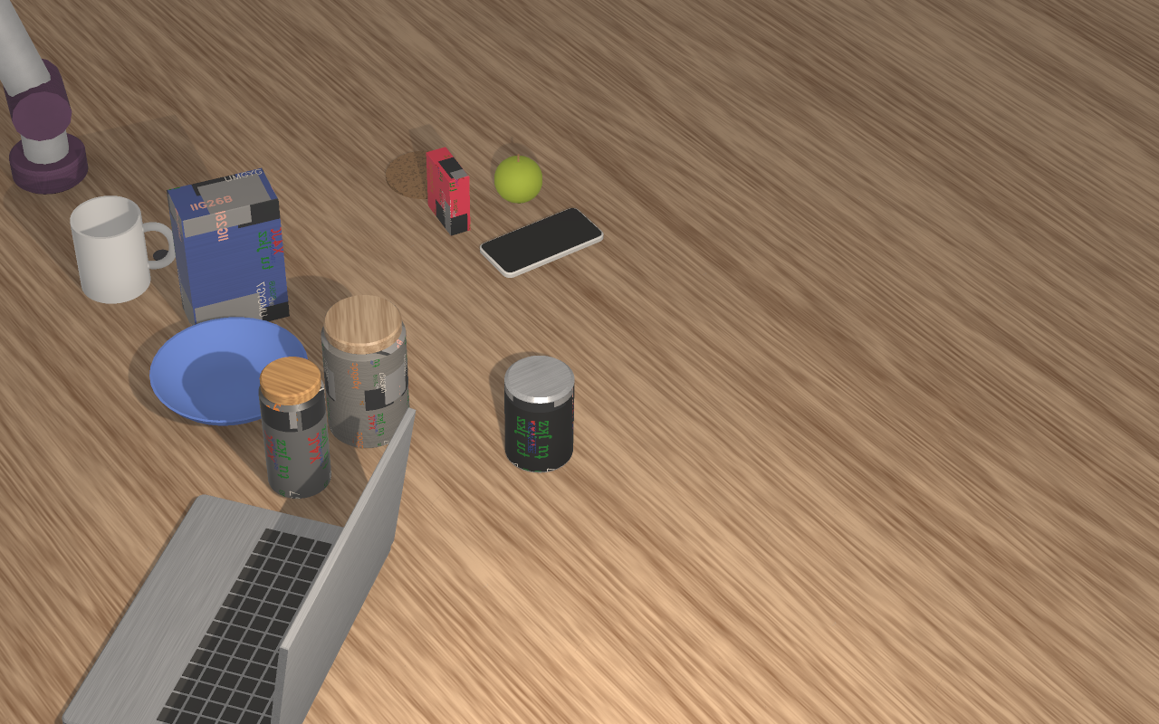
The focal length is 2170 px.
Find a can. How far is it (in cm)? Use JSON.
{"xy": [539, 414], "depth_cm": 226.3}
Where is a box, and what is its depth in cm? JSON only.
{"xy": [229, 248], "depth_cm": 241.2}
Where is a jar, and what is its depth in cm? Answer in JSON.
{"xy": [294, 427], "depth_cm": 221.5}
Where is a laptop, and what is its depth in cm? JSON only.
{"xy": [244, 611], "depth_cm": 215.7}
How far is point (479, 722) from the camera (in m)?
2.073
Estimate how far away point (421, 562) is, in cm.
222.6
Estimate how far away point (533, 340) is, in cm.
248.6
